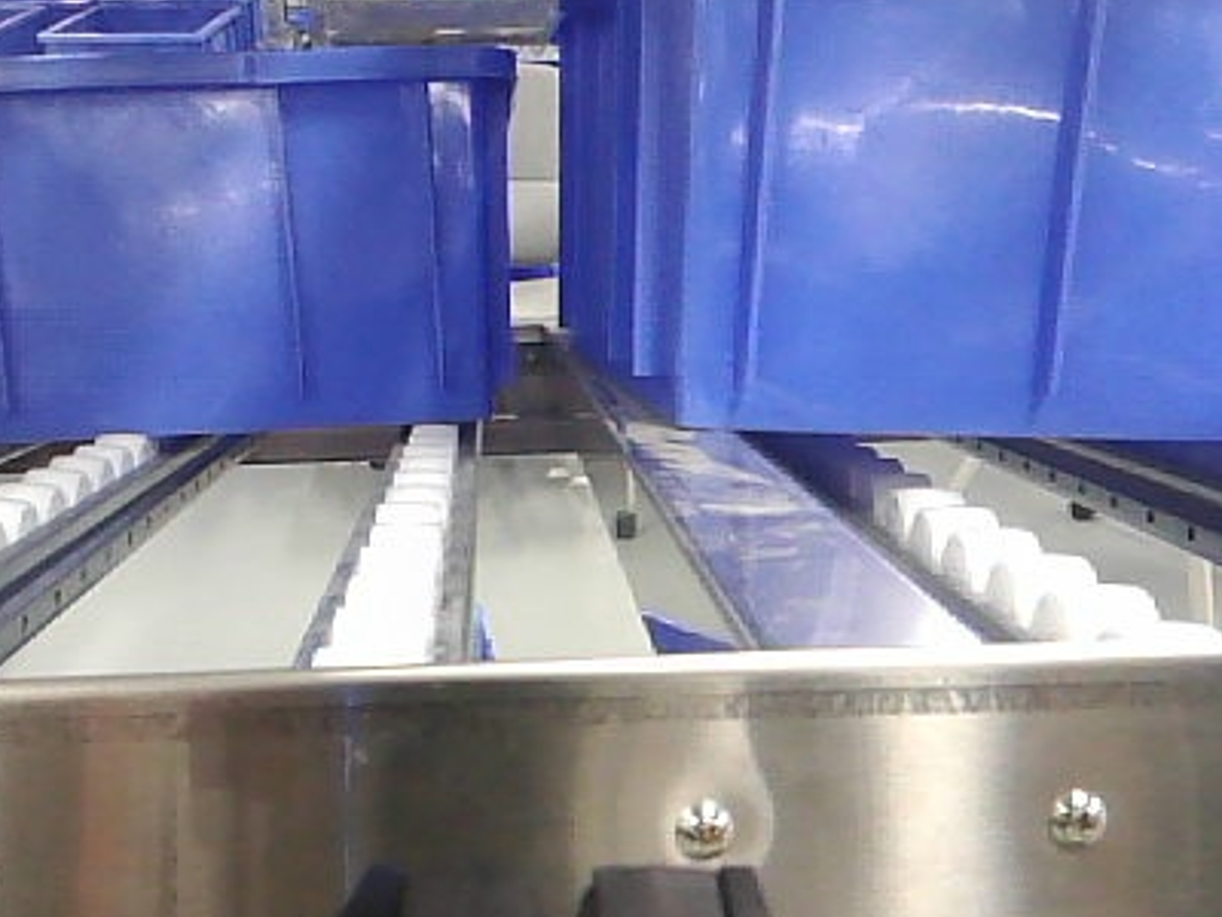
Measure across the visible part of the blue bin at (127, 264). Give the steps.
Physical size ≈ 16.4 cm
Edges: (119, 59), (134, 425)
Size in pixels = √((134 − 119)² + (425 − 59)²) = 366 px
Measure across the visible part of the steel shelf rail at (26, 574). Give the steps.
Physical size ≈ 2.7 cm
Edges: (11, 549), (54, 619)
Size in pixels = √((54 − 11)² + (619 − 549)²) = 82 px
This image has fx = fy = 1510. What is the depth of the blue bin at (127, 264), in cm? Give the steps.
Depth = focal length × physical size / size in pixels = 1510 × 16.4 / 366 = 67.7 cm
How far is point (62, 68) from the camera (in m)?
0.649
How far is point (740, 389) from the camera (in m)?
0.512
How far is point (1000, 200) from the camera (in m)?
0.493
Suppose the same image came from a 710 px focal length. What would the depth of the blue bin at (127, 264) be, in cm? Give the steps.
Depth = focal length × physical size / size in pixels = 710 × 16.4 / 366 = 31.8 cm
